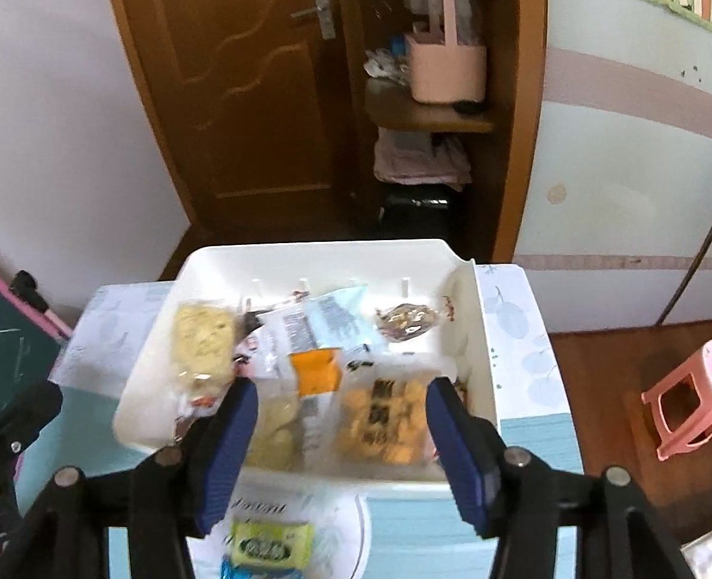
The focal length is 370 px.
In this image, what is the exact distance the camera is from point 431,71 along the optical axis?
69.1 centimetres

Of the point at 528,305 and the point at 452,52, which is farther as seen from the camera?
the point at 452,52

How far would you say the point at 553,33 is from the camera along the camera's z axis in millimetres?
469

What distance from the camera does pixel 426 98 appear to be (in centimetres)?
74.8

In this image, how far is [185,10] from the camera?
2.984 feet

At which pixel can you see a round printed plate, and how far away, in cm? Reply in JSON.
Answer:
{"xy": [340, 548], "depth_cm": 24.9}

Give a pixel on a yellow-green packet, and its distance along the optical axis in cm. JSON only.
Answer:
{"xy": [271, 549], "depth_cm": 23.6}

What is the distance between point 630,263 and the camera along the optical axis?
0.852 m

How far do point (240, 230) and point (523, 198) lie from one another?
4.272 ft

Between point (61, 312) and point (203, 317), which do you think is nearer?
point (203, 317)

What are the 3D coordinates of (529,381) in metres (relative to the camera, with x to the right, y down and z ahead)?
(0.179, 0.094, 0.337)

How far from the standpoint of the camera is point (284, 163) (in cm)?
140.2

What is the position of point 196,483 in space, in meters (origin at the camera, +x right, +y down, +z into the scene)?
(-0.033, 0.041, 0.064)

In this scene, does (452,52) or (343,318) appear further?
(452,52)

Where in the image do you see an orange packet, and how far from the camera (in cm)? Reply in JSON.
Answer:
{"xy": [319, 368], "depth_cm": 32.3}

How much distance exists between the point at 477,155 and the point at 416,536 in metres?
0.883

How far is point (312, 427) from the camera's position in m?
0.296

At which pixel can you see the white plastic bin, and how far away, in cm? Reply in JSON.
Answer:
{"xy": [149, 404], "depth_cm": 29.2}

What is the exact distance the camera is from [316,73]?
1121 mm

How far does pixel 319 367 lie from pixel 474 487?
26.5 cm

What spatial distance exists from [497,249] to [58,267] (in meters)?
1.243
